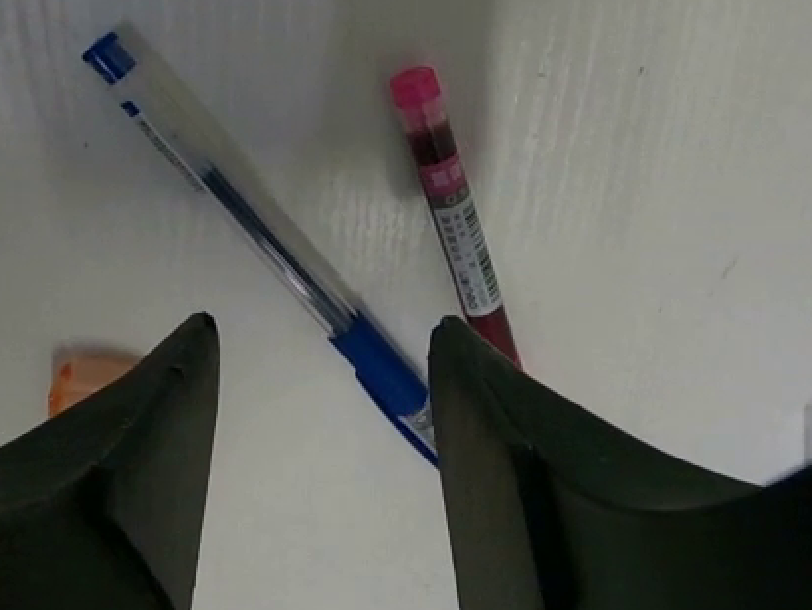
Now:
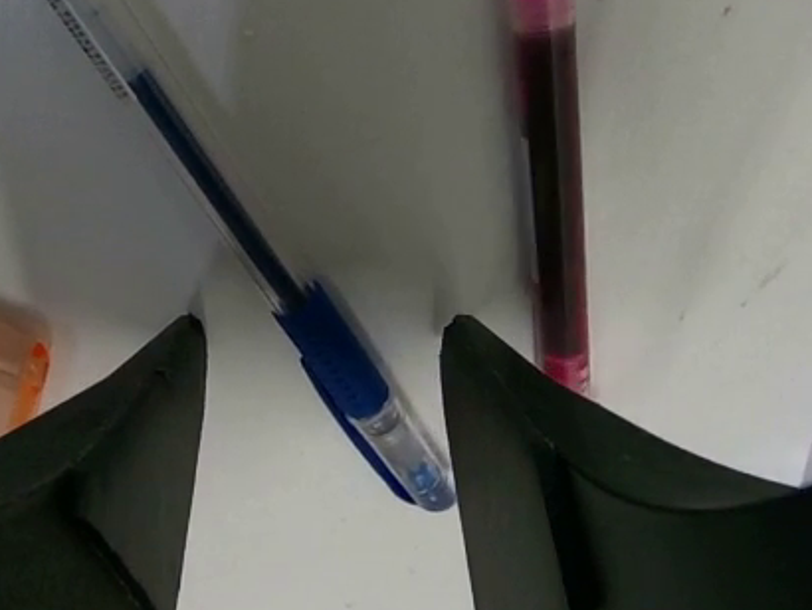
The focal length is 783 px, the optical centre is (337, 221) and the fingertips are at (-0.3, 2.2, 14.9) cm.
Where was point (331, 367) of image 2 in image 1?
[379, 376]
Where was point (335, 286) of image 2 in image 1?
[373, 312]
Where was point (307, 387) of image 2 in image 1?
[362, 393]
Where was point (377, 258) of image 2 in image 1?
[402, 287]
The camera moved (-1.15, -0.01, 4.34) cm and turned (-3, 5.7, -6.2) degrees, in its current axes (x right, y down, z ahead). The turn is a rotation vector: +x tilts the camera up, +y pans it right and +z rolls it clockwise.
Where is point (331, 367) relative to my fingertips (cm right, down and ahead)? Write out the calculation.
In image 1: (379, 376)
Lens distortion: small
With the camera's turn undone = (379, 376) rotated by (3, -5.7, 6.2) degrees = (286, 333)
Shift in x = 286 - 331 = -45 px
Pixels from centre = 286 - 337 = -51 px
Depth = (focal length * move right - pixels from centre * move ahead) / shift = (783 * (-1.15) - (-51) * 4.34) / (-45) = (-900.45 - (-221.34)) / (-45) = -679.11 / (-45) = 15.1 cm
Right of the camera = (x - centre x) * depth / focal length = (331 - 337) * 15.1 / 783 = -0.1 cm
Down from the camera = (y - centre y) * depth / focal length = (367 - 221) * 15.1 / 783 = 2.8 cm
From the fingertips = (right, down, depth) - fingertips = (-0.1, 2.8, 15.1) - (-0.3, 2.2, 14.9) = (0.2, 0.6, 0.2) cm
Between the fingers? yes
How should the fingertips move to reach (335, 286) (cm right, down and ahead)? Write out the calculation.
In image 1: (373, 312)
Lens distortion: small
With the camera's turn undone = (373, 312) rotated by (3, -5.7, 6.2) degrees = (287, 270)
Shift in x = 287 - 335 = -48 px
Pixels from centre = 287 - 337 = -50 px
Depth = (focal length * move right - pixels from centre * move ahead) / shift = (783 * (-1.15) - (-50) * 4.34) / (-48) = (-900.45 - (-217)) / (-48) = -683.45 / (-48) = 14.2 cm
Right of the camera = (x - centre x) * depth / focal length = (335 - 337) * 14.2 / 783 = 0.0 cm
Down from the camera = (y - centre y) * depth / focal length = (286 - 221) * 14.2 / 783 = 1.2 cm
From the fingertips = (right, down, depth) - fingertips = (0.0, 1.2, 14.2) - (-0.3, 2.2, 14.9) = (0.3, -1.0, -0.7) cm
Between the fingers? maybe
